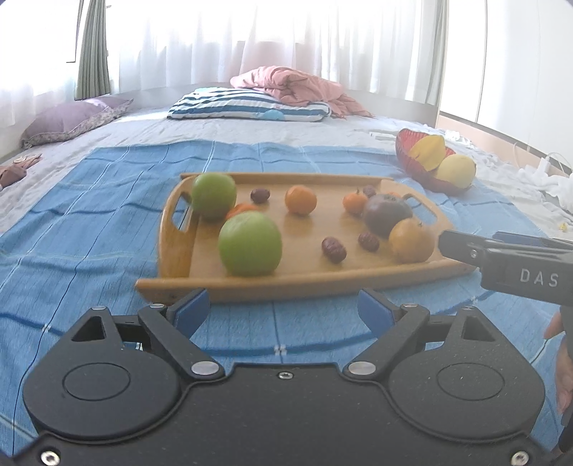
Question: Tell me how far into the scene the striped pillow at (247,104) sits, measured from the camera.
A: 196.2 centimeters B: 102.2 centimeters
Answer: B

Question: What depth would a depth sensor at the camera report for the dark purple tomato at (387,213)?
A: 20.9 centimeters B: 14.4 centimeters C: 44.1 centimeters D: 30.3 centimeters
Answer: D

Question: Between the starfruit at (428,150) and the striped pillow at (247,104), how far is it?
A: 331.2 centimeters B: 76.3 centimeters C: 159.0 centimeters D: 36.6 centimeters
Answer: B

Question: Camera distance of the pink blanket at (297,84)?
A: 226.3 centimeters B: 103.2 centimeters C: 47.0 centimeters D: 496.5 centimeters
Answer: B

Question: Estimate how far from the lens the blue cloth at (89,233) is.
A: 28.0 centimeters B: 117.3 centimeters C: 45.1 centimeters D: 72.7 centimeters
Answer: A

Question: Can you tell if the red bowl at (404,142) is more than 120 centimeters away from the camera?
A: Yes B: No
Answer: B

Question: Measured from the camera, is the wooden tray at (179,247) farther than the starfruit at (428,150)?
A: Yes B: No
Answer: B

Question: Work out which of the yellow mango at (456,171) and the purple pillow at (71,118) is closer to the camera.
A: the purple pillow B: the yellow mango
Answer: B

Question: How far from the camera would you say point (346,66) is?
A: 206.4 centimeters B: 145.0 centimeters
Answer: B

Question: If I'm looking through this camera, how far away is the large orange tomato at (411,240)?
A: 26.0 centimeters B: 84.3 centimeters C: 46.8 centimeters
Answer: A

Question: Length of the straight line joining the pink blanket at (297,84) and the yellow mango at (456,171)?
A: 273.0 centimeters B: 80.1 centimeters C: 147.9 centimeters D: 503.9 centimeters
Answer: B

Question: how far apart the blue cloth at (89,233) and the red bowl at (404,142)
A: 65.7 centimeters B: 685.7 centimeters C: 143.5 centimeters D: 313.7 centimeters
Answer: A

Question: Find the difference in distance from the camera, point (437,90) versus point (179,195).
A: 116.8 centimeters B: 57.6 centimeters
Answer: A

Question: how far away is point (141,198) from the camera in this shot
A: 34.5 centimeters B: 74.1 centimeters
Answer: A

